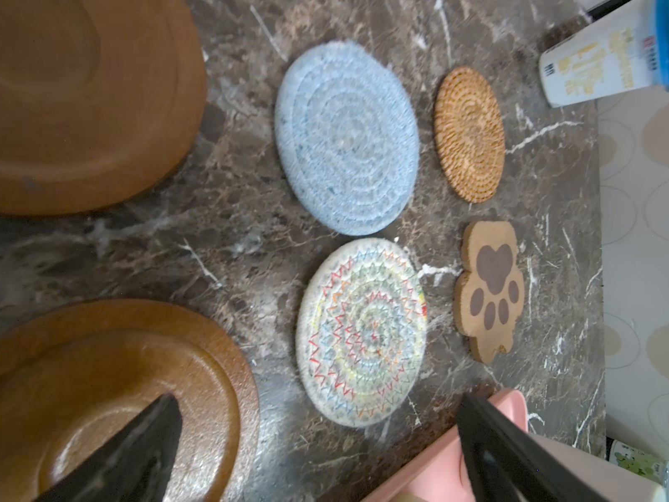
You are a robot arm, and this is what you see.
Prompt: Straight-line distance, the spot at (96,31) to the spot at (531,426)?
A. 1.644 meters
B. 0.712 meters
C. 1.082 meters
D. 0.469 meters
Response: D.

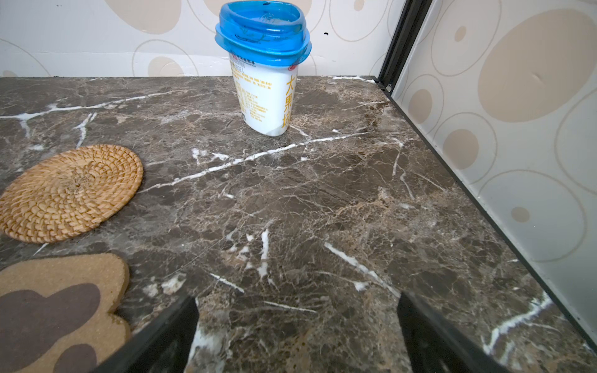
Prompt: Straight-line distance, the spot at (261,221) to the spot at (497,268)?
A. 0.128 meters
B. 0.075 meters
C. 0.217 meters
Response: C.

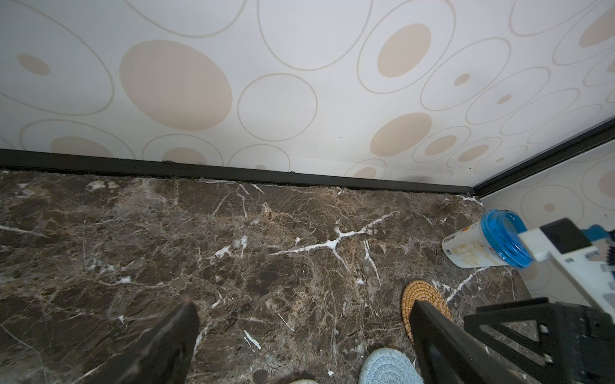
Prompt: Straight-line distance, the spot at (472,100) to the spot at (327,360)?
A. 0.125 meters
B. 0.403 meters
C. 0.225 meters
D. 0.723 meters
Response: B.

